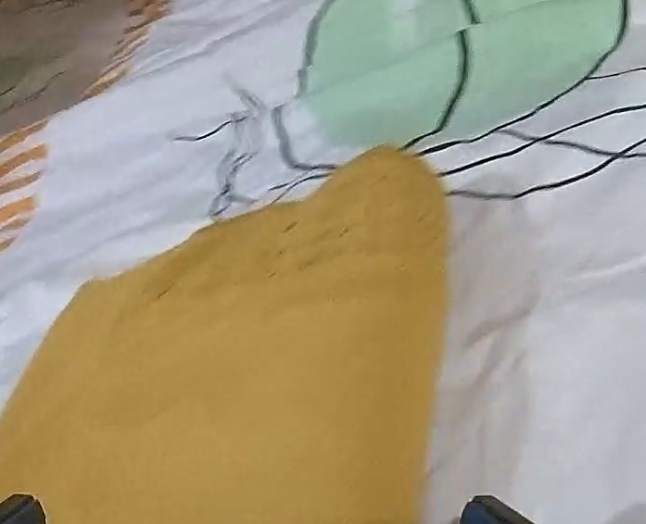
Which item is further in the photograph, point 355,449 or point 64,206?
point 64,206

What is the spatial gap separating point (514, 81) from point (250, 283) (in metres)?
0.175

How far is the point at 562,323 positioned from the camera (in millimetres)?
209

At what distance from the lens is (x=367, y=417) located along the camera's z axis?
0.192 meters

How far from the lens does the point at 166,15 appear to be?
2.660 ft

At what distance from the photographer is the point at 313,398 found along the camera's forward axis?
0.661ft

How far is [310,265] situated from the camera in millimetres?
241

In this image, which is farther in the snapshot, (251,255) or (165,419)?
(251,255)

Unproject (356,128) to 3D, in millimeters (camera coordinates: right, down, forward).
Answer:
(19, -76, 386)

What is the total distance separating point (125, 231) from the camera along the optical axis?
0.442 meters

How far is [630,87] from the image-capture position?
270 mm

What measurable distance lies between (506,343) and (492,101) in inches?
6.14

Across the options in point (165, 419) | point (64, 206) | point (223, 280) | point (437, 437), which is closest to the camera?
point (437, 437)

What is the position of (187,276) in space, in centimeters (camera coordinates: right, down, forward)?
(-5.8, 0.6, 29.2)

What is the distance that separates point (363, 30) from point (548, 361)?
0.310m

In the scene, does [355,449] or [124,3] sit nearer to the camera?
[355,449]

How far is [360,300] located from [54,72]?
77.3cm

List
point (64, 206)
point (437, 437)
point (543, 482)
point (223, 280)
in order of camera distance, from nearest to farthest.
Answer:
point (543, 482) < point (437, 437) < point (223, 280) < point (64, 206)

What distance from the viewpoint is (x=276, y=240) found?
264 millimetres

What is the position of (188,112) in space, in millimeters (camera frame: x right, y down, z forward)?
(-102, -117, 521)

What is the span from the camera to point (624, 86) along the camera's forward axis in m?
0.273

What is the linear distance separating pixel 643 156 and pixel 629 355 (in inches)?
3.52
